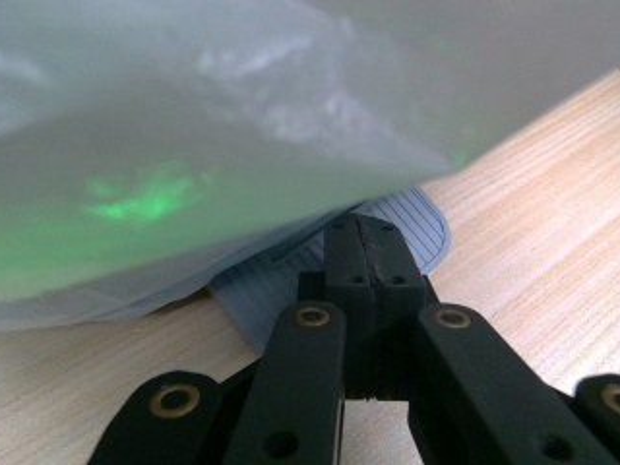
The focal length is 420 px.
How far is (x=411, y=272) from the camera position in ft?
0.28

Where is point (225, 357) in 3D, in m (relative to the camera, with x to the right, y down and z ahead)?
(-0.020, 0.029, 0.099)

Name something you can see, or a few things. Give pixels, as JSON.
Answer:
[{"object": "pale bag", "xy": [206, 136]}]

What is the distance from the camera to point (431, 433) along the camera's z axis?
2.64 inches

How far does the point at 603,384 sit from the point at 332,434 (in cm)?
4.0

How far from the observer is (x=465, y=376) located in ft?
0.19

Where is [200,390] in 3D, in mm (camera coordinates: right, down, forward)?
(-15, 22, 60)

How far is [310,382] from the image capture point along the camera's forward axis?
57 millimetres

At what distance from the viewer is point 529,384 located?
56 millimetres

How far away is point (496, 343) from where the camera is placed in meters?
0.07

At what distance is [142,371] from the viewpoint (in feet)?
0.35

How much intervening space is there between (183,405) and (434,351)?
0.124ft

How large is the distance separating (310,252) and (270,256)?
0.43 inches

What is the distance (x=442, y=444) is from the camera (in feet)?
0.21
